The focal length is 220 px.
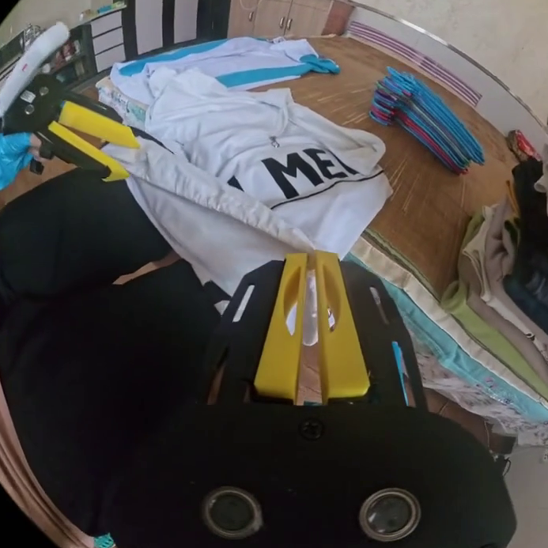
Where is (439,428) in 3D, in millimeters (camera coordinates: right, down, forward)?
(40, 42, 39)

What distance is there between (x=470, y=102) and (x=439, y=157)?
1984 mm

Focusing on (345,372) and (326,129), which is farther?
(326,129)

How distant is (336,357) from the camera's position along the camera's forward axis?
2.67 inches

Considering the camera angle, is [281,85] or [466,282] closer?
[466,282]

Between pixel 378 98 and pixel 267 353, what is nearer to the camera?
pixel 267 353

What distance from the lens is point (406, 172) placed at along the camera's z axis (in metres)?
0.506

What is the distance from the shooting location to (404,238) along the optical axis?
41.1 centimetres

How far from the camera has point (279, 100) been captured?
20.13 inches

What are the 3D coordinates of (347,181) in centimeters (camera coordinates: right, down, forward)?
(14.4, -18.6, 40.2)

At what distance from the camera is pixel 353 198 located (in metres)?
0.375

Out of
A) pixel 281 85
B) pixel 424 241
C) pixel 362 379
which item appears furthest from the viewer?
pixel 281 85

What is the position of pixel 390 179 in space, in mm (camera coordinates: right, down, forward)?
(292, -242, 479)

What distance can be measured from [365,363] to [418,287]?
0.403m

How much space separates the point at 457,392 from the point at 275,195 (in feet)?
2.818

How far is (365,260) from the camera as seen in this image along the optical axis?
1.257 ft

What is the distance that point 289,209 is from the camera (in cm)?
36.4

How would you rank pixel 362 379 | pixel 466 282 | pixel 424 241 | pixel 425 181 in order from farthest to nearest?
pixel 425 181, pixel 424 241, pixel 466 282, pixel 362 379

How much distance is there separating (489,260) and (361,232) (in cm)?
29.4

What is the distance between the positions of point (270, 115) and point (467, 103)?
96.14 inches

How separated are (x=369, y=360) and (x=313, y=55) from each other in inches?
51.51

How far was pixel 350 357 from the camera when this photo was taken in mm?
67

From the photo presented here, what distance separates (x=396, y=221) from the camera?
0.425 meters
